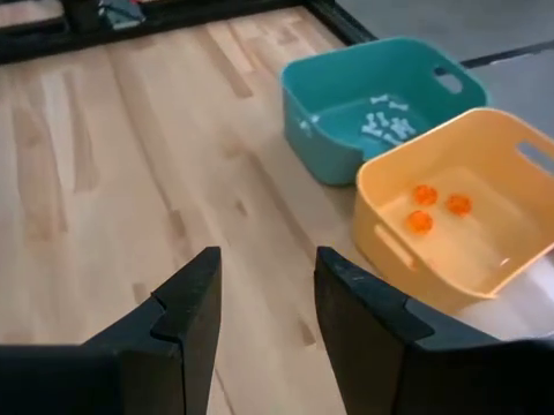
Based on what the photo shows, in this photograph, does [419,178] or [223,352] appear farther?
[419,178]

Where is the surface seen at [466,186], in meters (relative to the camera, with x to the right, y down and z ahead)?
(0.207, -0.024, 0.433)

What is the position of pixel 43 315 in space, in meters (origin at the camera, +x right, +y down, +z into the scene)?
(-0.203, 0.094, 0.306)

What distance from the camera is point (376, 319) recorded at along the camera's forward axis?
0.071 m

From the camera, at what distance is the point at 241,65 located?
54.9 cm

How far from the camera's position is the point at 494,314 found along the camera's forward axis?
354mm

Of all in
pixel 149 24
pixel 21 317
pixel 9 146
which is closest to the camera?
pixel 21 317

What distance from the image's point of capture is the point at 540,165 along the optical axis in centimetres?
39.6

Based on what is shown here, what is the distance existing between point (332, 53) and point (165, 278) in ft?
1.025

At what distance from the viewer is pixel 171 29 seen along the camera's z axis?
1.944ft

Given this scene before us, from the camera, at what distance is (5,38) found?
0.505 meters

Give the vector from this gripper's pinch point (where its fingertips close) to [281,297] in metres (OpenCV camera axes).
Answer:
(0.003, 0.063, 0.232)

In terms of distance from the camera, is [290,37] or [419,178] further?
[290,37]

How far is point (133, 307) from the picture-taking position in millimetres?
320

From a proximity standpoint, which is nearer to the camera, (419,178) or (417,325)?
(417,325)

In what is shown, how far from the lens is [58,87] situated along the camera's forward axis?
19.19 inches

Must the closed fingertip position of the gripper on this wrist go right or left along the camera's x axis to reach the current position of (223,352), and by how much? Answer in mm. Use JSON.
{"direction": "left", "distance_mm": 44}

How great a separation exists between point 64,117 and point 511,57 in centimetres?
249.4

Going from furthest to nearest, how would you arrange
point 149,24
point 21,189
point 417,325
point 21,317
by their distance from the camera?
1. point 149,24
2. point 21,189
3. point 21,317
4. point 417,325

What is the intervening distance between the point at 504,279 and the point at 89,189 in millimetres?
401

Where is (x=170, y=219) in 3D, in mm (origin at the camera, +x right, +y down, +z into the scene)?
(-110, 12, 378)

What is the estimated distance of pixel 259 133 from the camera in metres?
0.466

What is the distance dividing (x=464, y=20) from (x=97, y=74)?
2600 mm

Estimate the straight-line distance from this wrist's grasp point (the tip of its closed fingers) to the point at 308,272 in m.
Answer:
0.255

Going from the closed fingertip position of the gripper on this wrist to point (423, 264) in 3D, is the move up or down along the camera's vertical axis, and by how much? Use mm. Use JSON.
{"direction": "down", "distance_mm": 24}

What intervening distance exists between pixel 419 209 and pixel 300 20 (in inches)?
15.96

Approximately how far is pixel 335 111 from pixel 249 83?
0.414ft
